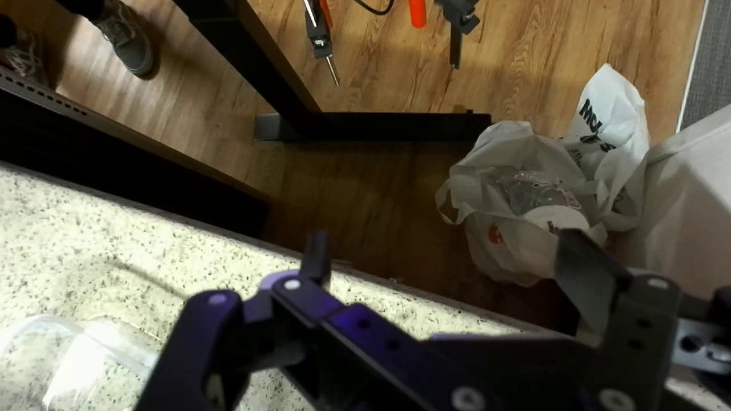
Please report the distance between the lens and the floor near (x=393, y=92). Answer in millimetres. Roughly is fine.
Answer:
around 1265 mm
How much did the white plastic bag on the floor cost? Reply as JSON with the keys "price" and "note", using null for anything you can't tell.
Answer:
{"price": null, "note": "The price can't be told from the photo."}
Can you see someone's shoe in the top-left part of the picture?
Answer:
Yes, a shoe is visible in the top-left part of the picture.
Less than 3000 mm between the lens and the point at (x=582, y=57)?
Answer:
yes
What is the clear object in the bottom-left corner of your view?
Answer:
A clear plastic container
How far back from the lens is the point at (x=542, y=315)? Answer in millimetres. Roughly is fine.
Answer:
around 1105 mm
Compute the depth of the point at (x=441, y=238) in camera coordinates. Answer in millimetres. Roughly is fine.
Answer:
around 1170 mm
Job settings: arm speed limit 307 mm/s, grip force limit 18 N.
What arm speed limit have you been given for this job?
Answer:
307 mm/s
